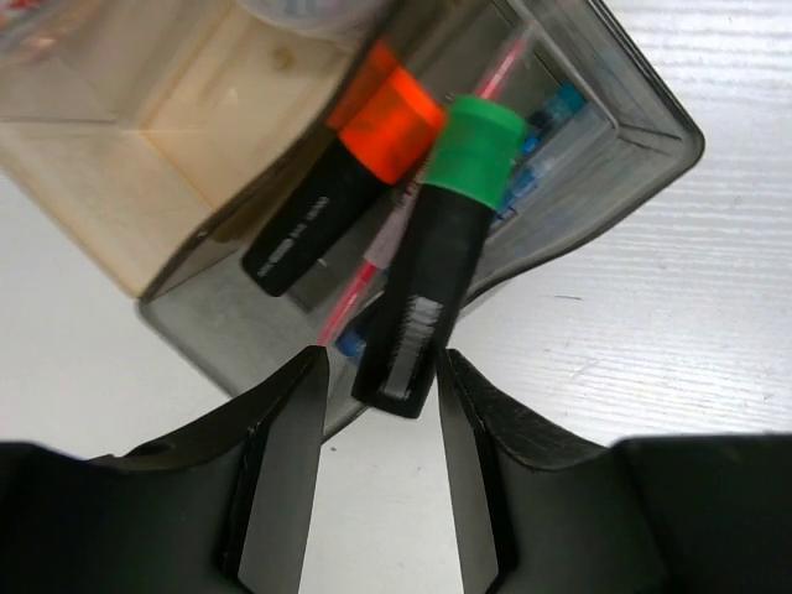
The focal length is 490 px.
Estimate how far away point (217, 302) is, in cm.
18.8
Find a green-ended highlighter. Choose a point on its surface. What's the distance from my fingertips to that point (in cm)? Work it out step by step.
Where the fingertips would meet: pixel (380, 356), depth ≈ 14.9 cm
Green-ended highlighter: pixel (477, 147), depth ≈ 14.7 cm
Ahead = object depth - fingertip depth = 14.7 - 14.9 = -0.2 cm
Right of the fingertips ≈ 2.9 cm
Down from the fingertips ≈ -6.4 cm
Straight-line distance = sqrt(ahead^2 + right^2 + down^2) = sqrt((-0.2)^2 + 2.9^2 + (-6.4)^2) = 7.0 cm
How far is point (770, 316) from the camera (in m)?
0.182
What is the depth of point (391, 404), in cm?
16.1
